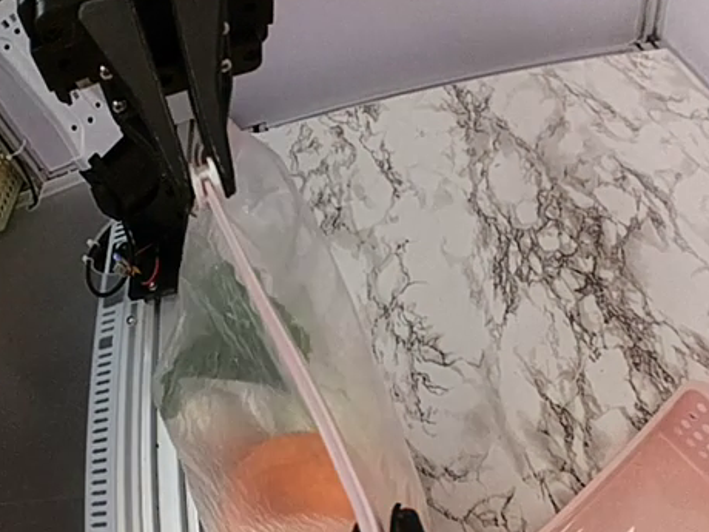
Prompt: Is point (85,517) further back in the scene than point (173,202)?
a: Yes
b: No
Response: b: No

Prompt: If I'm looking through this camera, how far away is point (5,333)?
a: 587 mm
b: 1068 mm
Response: a: 587 mm

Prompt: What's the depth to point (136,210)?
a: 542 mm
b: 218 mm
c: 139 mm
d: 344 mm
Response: a: 542 mm

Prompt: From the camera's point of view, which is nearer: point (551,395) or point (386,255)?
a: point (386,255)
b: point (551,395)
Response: b: point (551,395)

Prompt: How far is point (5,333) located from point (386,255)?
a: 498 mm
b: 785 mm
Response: a: 498 mm

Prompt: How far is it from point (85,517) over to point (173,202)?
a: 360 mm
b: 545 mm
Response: a: 360 mm

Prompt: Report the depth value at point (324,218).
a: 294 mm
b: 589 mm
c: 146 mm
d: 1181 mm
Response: b: 589 mm

